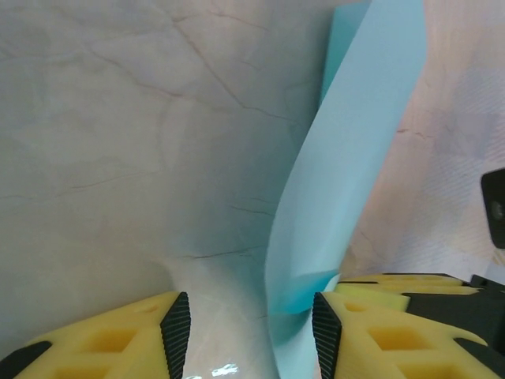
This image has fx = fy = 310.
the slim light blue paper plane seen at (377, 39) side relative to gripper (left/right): Right.
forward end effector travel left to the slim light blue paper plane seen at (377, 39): 54 mm.
